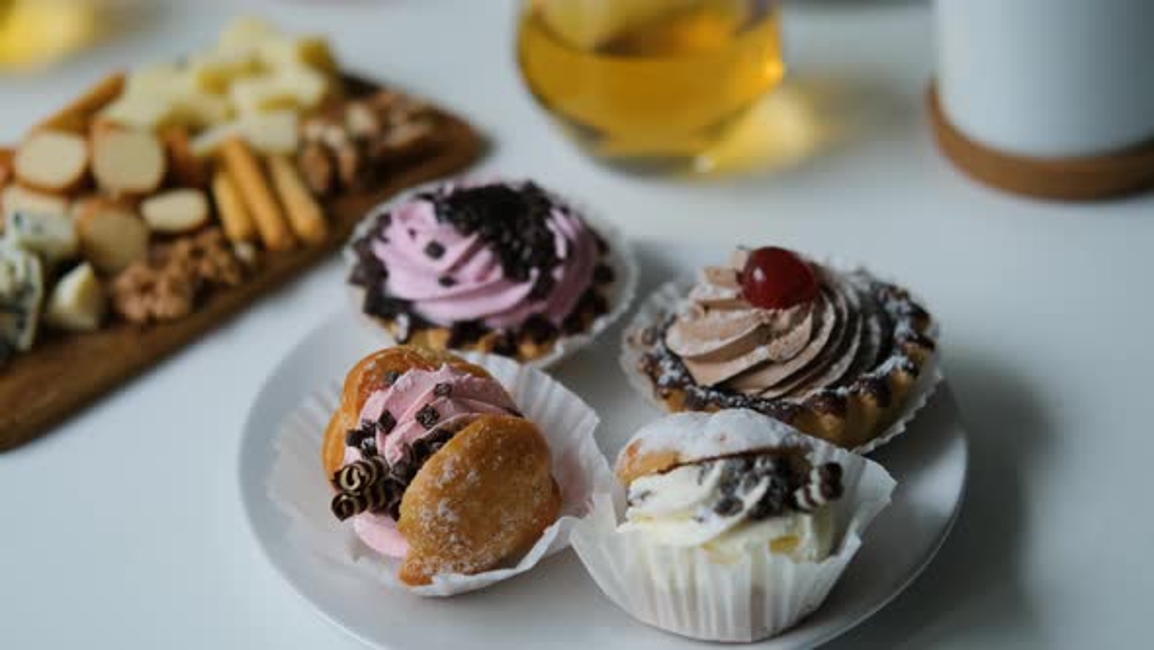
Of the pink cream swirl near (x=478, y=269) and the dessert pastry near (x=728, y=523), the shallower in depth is the dessert pastry.
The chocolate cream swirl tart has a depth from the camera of 560 mm.
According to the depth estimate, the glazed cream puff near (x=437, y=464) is 517 mm from the camera.
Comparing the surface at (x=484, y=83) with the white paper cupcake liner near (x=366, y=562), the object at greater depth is the surface at (x=484, y=83).
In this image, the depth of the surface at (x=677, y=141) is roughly 683 mm.
